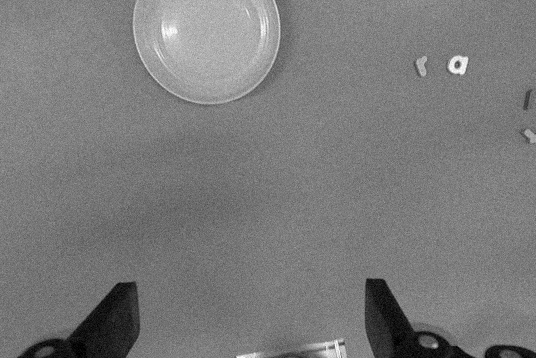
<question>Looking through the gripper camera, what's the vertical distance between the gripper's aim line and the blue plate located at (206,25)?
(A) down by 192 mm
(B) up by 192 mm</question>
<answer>(B)</answer>
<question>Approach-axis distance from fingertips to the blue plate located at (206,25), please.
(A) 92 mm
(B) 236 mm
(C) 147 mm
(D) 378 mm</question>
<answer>(D)</answer>
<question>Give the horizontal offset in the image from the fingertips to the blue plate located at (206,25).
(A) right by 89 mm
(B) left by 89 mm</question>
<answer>(B)</answer>
